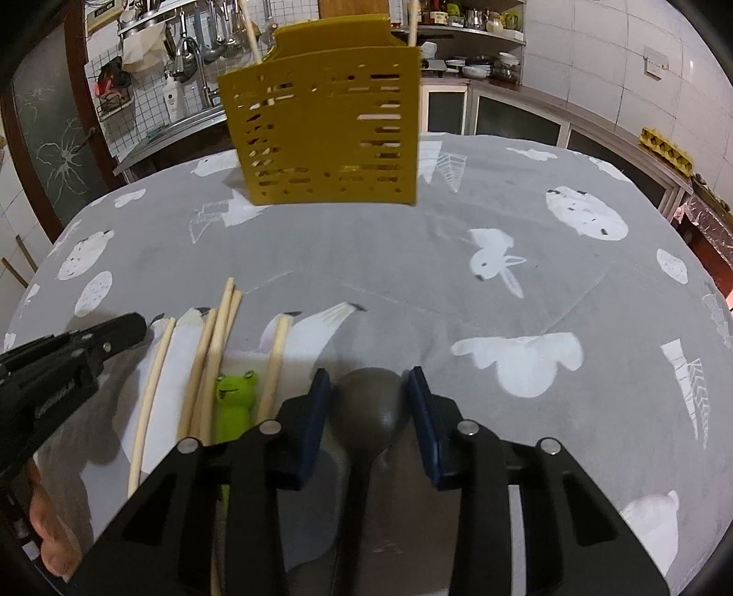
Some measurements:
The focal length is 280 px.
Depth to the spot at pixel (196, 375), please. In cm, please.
12.9 centimeters from the camera.

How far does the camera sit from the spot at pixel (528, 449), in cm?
That's 6.6 centimeters.

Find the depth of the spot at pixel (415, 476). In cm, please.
The camera is 9.8 centimeters from the spot at pixel (415, 476).

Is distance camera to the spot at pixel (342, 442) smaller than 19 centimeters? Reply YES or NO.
YES.

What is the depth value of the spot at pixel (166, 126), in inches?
I'd estimate 34.0 inches.

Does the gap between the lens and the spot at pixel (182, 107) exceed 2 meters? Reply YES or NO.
NO.

